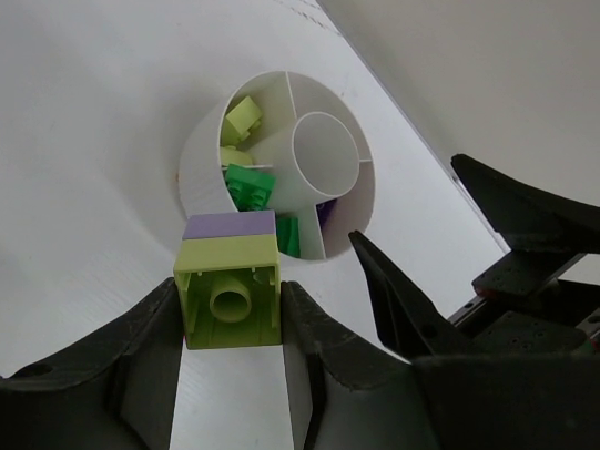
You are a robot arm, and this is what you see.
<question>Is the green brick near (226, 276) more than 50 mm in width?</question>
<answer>Nope</answer>
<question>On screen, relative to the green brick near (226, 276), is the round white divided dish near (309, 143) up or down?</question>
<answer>Up</answer>
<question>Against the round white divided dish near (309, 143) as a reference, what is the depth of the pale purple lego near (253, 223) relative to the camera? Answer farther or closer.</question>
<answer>Closer</answer>
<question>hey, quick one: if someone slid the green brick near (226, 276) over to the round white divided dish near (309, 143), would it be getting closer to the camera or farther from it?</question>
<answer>Farther</answer>
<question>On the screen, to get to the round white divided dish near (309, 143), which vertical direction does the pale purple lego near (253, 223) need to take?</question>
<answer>Up</answer>
